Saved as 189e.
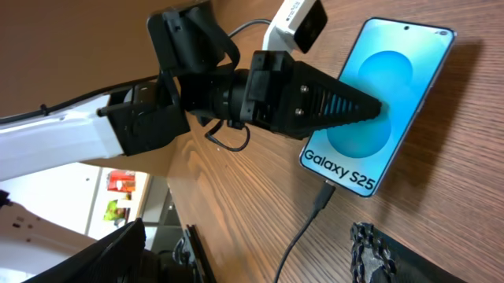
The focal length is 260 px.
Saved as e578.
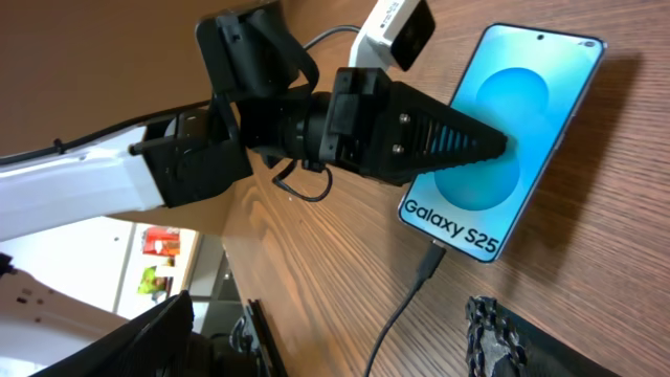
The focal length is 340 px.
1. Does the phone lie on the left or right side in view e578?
right
